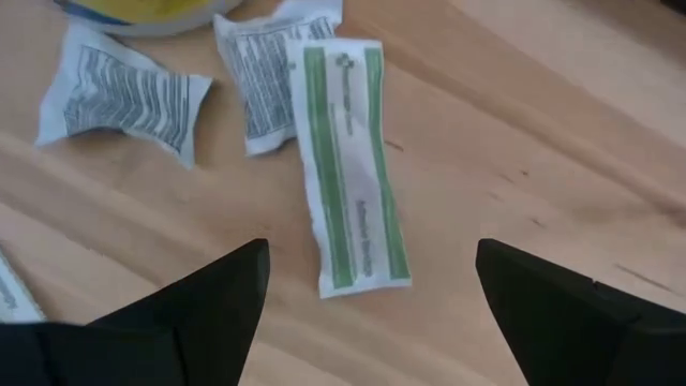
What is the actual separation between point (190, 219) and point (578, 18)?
0.155m

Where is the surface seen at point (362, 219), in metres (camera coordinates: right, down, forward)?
(0.006, 0.008, 0.124)

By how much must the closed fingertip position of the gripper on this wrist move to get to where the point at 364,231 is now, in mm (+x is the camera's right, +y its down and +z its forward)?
(-3, -7, 15)

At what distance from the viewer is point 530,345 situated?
0.082m

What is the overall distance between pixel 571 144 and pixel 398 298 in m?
0.084

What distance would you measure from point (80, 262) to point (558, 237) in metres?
0.173

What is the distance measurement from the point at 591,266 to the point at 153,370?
0.463ft

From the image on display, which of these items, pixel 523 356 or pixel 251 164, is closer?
pixel 523 356

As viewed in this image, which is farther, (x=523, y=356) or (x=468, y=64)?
(x=468, y=64)

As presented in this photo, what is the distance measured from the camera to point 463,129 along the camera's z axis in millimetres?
123

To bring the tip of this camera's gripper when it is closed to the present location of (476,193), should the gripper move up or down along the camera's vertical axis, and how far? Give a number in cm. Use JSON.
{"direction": "up", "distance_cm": 2.0}

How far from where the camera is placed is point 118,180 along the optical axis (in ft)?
0.400

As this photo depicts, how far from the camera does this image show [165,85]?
11.4 centimetres

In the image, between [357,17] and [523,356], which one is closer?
[523,356]

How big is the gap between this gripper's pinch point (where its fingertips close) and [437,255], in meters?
0.028

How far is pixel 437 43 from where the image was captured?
121mm

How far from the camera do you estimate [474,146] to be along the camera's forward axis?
0.124 metres

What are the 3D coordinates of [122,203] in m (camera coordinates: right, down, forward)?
(-0.079, 0.003, 0.122)

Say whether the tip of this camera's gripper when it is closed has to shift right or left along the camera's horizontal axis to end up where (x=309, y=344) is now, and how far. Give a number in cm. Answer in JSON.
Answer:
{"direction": "left", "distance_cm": 2.3}

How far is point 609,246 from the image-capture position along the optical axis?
127 millimetres

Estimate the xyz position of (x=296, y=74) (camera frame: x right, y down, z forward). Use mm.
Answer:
(-16, -39, 112)

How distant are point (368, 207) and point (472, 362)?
0.229 ft

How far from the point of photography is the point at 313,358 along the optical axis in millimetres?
127

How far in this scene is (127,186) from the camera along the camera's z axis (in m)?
0.122

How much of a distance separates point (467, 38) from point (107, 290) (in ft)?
0.515
